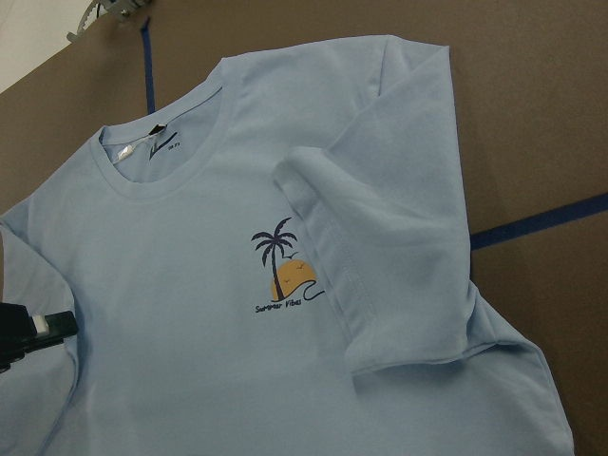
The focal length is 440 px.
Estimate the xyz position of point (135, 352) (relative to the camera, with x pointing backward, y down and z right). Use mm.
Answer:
(-379, 109, -147)

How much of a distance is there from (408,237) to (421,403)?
101 millimetres

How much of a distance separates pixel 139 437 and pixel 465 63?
38.2 centimetres

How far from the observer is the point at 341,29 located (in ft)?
1.213

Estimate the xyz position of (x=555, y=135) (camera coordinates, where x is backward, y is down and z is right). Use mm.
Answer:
(-272, -57, 155)

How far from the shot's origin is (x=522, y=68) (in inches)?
11.50

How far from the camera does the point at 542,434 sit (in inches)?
9.24

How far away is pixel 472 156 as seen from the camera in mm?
293

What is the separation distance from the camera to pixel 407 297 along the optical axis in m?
0.276

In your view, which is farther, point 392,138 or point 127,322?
point 127,322

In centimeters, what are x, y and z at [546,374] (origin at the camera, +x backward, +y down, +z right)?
(-24.1, 8.2, 13.3)

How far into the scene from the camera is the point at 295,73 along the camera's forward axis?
0.379 meters

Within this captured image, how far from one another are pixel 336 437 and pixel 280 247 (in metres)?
0.139

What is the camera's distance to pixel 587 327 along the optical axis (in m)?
0.240

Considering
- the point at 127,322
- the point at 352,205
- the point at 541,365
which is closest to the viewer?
the point at 541,365

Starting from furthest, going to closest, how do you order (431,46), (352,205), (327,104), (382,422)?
(327,104) > (431,46) > (352,205) > (382,422)

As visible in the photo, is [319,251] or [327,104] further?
[327,104]

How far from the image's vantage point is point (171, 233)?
1.299ft

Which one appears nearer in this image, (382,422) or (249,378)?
(382,422)

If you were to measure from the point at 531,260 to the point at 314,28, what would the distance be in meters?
0.262

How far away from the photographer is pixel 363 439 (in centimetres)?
27.7

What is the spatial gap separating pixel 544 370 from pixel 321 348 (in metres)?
0.136

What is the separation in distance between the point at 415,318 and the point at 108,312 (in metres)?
0.285
